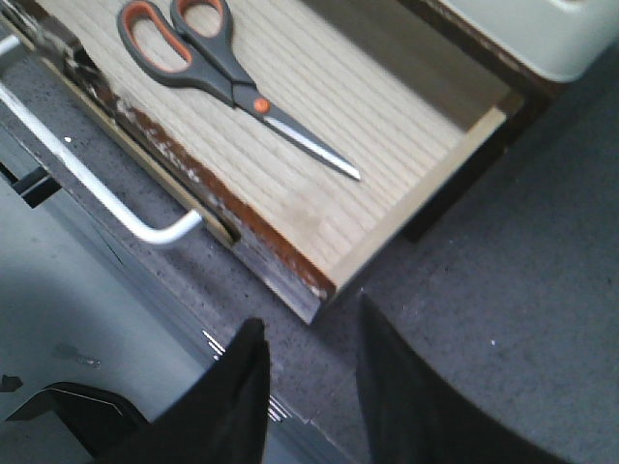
<question>Depth estimate for the spot at pixel column 616, row 389, please.
[A] 389 millimeters
[B] 259 millimeters</question>
<answer>A</answer>
<question>Need to know the nearer one: the spot at pixel column 292, row 159 or the spot at pixel column 209, row 374.
[A] the spot at pixel column 292, row 159
[B] the spot at pixel column 209, row 374</question>
<answer>B</answer>
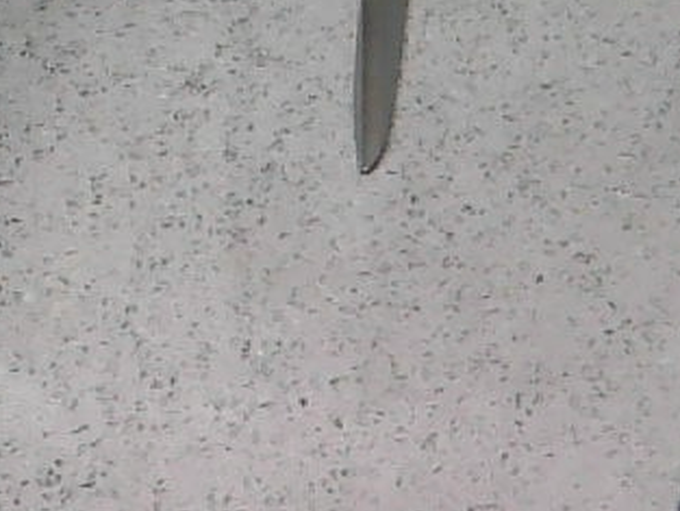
<question>Depth estimate for the spot at pixel column 61, row 392, please.
[A] 123 millimeters
[B] 178 millimeters
[C] 257 millimeters</question>
<answer>C</answer>
<question>Need to know the nearer one: the spot at pixel column 92, row 48 or the spot at pixel column 72, row 381.
[A] the spot at pixel column 92, row 48
[B] the spot at pixel column 72, row 381</question>
<answer>B</answer>
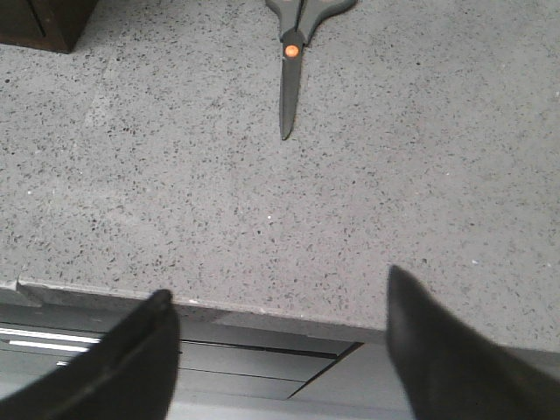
<question>Depth estimate for the spot at pixel column 381, row 167, please.
[A] 146 millimeters
[B] 296 millimeters</question>
<answer>B</answer>
<question>Need to know the nearer one: the spot at pixel column 147, row 344 or the spot at pixel column 558, row 243.
[A] the spot at pixel column 558, row 243
[B] the spot at pixel column 147, row 344</question>
<answer>B</answer>
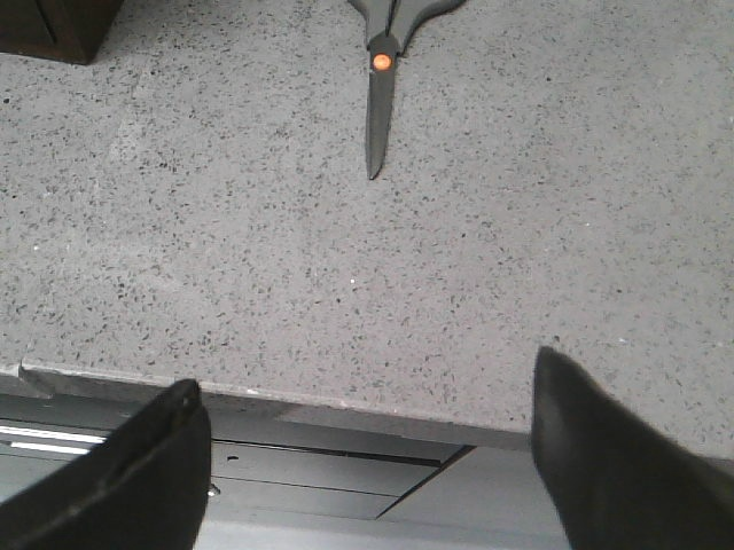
<question>Depth estimate for the spot at pixel column 283, row 379, please.
[A] 1632 millimeters
[B] 458 millimeters
[C] 242 millimeters
[D] 864 millimeters</question>
<answer>C</answer>
<question>Need to know the nearer one: the spot at pixel column 498, row 87 or the spot at pixel column 41, row 342.
[A] the spot at pixel column 498, row 87
[B] the spot at pixel column 41, row 342</question>
<answer>B</answer>
